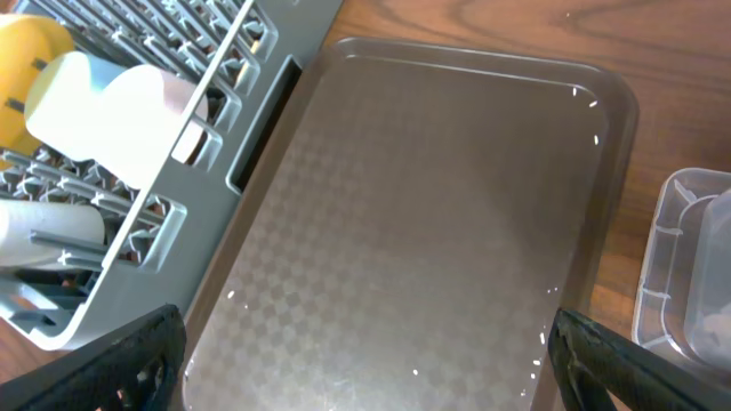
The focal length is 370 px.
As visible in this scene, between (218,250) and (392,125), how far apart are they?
0.668 feet

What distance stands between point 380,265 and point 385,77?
188 millimetres

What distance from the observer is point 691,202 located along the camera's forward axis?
0.253m

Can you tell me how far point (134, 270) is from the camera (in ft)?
0.966

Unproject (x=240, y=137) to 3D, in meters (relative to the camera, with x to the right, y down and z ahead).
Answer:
(-0.116, -0.063, 0.353)

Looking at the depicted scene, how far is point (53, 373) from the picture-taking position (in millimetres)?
61

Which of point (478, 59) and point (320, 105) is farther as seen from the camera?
point (320, 105)

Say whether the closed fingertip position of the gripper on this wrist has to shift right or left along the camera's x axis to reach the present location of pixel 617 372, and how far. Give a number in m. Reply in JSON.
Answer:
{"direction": "right", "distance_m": 0.049}

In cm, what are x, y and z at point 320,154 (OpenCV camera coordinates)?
(-4.1, -4.8, 36.4)

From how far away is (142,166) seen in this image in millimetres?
315

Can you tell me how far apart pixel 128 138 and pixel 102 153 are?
3.5cm

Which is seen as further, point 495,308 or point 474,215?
point 474,215

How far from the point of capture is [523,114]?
0.313 meters

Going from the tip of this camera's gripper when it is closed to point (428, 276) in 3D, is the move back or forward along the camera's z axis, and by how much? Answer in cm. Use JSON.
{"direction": "forward", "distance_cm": 20.1}

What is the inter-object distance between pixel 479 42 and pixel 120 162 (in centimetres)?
34.0

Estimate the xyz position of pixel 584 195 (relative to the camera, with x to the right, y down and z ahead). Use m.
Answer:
(0.168, -0.006, 0.278)

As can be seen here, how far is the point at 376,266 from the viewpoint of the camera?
31.2 cm

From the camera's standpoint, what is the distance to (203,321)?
0.341 metres

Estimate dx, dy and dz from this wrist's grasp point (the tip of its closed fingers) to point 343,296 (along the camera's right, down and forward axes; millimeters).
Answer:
(-16, 43, 218)

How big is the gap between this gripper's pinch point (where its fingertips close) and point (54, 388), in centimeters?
6.1

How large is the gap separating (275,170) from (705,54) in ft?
1.222

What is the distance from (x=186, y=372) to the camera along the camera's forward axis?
1.086 ft

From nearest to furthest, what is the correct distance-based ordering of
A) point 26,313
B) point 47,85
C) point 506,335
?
point 506,335, point 26,313, point 47,85

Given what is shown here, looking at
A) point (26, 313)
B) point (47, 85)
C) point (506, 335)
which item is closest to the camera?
point (506, 335)

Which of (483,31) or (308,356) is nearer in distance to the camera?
(308,356)

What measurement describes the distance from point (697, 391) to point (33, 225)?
449mm

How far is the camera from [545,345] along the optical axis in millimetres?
256
